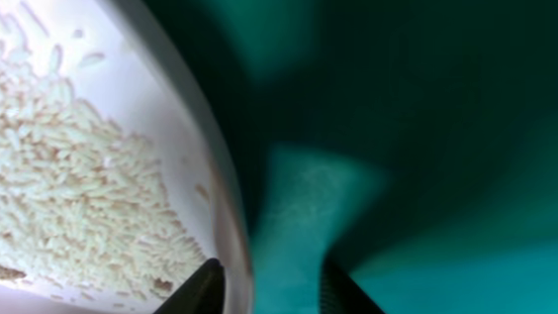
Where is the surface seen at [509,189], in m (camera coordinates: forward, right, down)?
(0.070, 0.050, 0.007)

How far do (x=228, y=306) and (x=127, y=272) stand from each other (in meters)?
0.04

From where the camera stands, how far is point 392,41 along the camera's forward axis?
58mm

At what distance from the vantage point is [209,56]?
0.214 feet

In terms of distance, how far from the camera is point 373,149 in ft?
0.23

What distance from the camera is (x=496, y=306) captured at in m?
0.09

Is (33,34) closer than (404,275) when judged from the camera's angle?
Yes

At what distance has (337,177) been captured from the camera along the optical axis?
0.08 meters

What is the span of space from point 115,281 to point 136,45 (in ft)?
0.28

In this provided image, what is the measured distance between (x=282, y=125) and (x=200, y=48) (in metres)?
0.02

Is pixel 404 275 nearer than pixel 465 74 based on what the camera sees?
No

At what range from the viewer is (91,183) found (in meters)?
0.08

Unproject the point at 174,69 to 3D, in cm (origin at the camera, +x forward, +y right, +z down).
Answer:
(6.6, -2.2, -1.8)

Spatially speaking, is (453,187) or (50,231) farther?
(50,231)

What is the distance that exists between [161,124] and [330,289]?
0.183 ft

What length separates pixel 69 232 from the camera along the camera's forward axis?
0.311 ft

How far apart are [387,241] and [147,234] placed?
0.221 ft

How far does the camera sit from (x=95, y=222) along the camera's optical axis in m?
0.09

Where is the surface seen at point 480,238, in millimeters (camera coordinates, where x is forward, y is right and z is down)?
(79, 49, 20)

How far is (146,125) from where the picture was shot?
73mm

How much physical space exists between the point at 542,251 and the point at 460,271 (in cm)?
1.9
